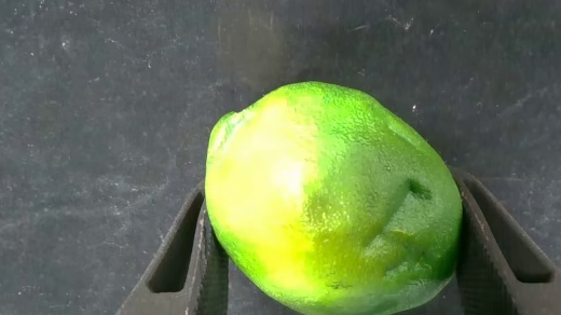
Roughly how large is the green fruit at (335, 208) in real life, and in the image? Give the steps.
Physical size ≈ 6.4 cm
Edge pixels: (276, 89), (388, 314)
Size in the image = √((388 - 276)² + (314 - 89)²) = 251 px
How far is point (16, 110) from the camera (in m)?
0.118
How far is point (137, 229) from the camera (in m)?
0.133
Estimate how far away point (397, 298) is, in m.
0.088
